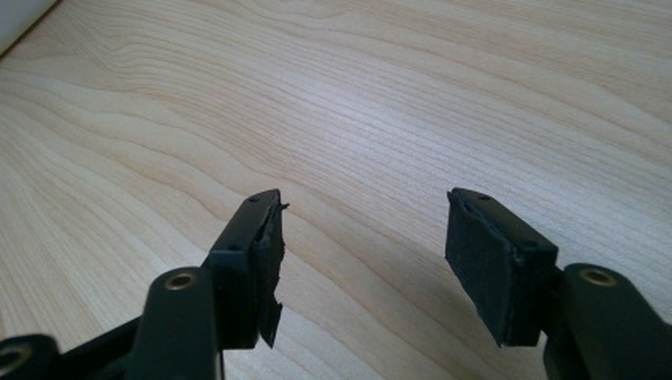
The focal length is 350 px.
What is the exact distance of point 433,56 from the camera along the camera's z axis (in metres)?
0.165

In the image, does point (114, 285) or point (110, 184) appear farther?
point (110, 184)

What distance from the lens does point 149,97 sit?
20.5 centimetres

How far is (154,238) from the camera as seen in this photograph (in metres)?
0.164

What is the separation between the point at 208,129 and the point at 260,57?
0.166ft

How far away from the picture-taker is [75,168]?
198 millimetres

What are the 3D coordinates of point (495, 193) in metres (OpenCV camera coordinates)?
(0.062, 0.001, 0.133)

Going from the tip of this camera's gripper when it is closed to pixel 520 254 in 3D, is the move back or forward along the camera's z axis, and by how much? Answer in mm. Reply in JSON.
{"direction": "back", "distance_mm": 45}

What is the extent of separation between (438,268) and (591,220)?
56 millimetres

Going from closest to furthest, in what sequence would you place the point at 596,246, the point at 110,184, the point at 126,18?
the point at 596,246 < the point at 110,184 < the point at 126,18

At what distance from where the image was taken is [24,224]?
19.2 centimetres

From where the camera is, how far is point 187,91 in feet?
0.652

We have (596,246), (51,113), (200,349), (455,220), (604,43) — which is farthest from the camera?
(51,113)

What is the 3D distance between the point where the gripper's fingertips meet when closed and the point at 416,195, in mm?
38

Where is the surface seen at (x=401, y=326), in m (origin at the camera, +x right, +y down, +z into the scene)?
(0.024, 0.049, 0.123)

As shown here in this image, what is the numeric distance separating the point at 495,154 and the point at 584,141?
0.106 feet

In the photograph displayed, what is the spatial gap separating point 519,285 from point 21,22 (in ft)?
1.258

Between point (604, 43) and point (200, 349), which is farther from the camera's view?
point (604, 43)

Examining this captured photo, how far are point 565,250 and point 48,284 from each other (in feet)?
0.757

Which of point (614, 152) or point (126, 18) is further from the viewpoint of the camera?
point (126, 18)

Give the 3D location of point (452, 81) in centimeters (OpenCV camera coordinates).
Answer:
(5.4, -5.0, 15.7)

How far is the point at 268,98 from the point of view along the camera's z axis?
18.0 centimetres

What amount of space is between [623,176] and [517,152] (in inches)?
1.41

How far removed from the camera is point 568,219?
4.84 inches

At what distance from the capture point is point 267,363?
0.423ft

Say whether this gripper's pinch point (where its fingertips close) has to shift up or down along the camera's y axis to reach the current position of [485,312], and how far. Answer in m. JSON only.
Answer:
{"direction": "down", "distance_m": 0.020}

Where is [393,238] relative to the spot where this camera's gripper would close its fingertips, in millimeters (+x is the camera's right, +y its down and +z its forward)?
(14, 10, 23)
